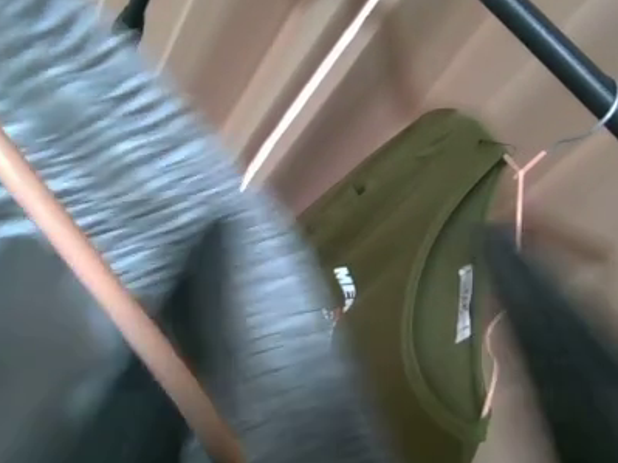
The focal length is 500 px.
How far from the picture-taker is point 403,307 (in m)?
0.42

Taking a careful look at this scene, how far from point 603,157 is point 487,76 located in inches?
5.77

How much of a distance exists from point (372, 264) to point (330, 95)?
25.8 centimetres

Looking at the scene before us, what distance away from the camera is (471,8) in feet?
1.77

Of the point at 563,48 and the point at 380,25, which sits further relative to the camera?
the point at 380,25

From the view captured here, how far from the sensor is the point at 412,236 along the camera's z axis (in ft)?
1.52

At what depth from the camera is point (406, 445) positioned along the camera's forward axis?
1.134ft

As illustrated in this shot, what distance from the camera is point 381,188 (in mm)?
582

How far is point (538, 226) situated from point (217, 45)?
0.51 meters

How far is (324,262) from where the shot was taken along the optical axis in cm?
60.8

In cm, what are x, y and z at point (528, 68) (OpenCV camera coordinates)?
(22.9, -16.8, 52.5)

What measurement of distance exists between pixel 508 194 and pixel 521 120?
0.17m

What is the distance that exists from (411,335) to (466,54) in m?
0.33

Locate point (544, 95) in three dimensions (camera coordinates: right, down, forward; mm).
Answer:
(243, -140, 521)

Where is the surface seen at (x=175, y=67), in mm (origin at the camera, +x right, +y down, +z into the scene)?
(-206, -255, 805)

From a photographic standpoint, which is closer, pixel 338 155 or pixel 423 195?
pixel 423 195

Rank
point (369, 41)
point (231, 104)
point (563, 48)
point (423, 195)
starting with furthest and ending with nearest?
point (231, 104) > point (369, 41) > point (423, 195) > point (563, 48)

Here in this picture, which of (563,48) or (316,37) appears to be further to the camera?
(316,37)

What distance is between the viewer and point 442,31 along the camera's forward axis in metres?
0.57

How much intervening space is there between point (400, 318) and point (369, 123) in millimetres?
317

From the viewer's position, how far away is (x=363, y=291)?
509 millimetres

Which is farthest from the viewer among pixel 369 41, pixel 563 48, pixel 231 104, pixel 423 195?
pixel 231 104

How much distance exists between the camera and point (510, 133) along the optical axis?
1.807ft
